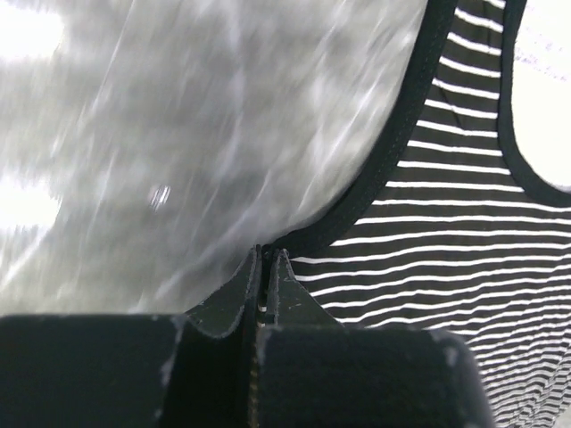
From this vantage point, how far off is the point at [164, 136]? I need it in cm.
12.1 cm

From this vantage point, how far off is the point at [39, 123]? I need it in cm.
10.5 cm

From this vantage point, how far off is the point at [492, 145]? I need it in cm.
18.3 cm

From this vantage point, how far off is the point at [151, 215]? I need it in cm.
12.9 cm

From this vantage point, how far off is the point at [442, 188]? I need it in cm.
18.0 cm

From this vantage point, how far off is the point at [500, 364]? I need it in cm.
28.1 cm

